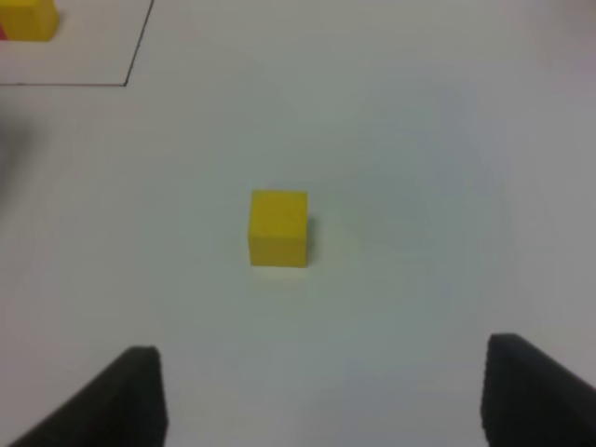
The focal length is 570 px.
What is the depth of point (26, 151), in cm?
47.1
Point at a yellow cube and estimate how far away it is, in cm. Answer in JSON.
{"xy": [277, 211], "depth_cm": 39.0}
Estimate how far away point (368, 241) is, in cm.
42.2
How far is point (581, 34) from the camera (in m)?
0.586
